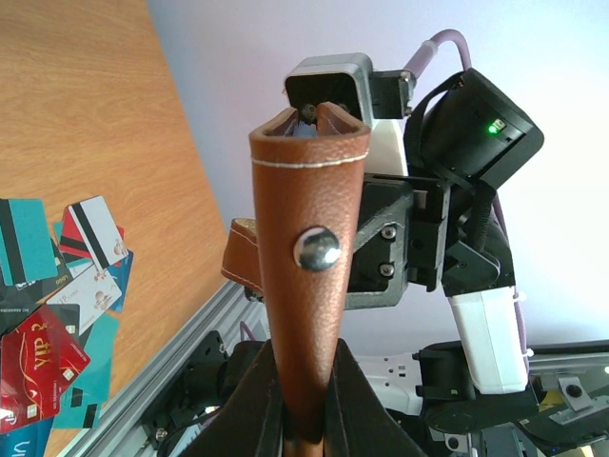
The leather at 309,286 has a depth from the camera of 2.2 in.
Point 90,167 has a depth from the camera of 18.6 in.
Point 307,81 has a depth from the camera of 7.4 in.
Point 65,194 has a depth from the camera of 17.0 in.
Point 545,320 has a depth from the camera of 28.5 in.
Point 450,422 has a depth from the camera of 16.2 in.
